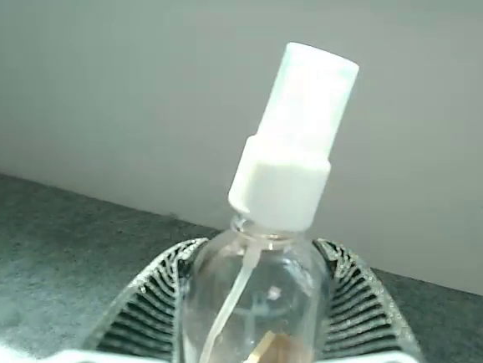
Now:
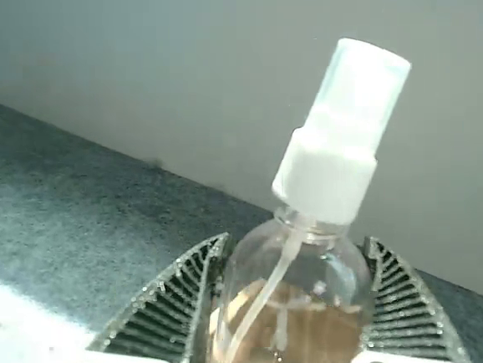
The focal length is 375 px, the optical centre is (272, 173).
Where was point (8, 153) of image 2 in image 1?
[42, 232]
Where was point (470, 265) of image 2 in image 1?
[475, 272]
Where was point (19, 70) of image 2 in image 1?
[39, 150]
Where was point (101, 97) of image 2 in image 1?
[114, 164]
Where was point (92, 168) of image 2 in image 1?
[116, 232]
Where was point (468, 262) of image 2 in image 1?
[473, 269]
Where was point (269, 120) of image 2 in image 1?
hidden
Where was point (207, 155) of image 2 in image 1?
[216, 202]
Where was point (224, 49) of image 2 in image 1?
[213, 108]
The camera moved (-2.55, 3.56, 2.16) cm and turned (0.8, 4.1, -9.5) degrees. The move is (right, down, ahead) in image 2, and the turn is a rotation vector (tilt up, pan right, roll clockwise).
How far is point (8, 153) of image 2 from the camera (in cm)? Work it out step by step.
In image 1: (42, 232)
Lens distortion: small
Without the rotation = (42, 232) rotated by (-0.8, -4.1, 9.5) degrees = (-5, 197)
Parallax in y = 197 - 153 = 44 px
Pixels from centre = 197 - 173 = 24 px
Depth = (focal length · move down - pixels from centre · move ahead) / parallax = (375 · 3.56 - 24 · 2.16) / 44 = (1335 - 51.84) / 44 = 1283.16 / 44 = 29.2 cm
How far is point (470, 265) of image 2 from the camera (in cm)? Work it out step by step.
In image 1: (475, 272)
Lens distortion: small
Without the rotation = (475, 272) rotated by (-0.8, -4.1, 9.5) degrees = (424, 303)
Parallax in x = 424 - 470 = -46 px
Pixels from centre = 424 - 272 = 152 px
Depth = (focal length · move right - pixels from centre · move ahead) / parallax = (375 · (-2.55) - 152 · 2.16) / (-46) = (-956.25 - 328.32) / (-46) = -1284.57 / (-46) = 27.9 cm
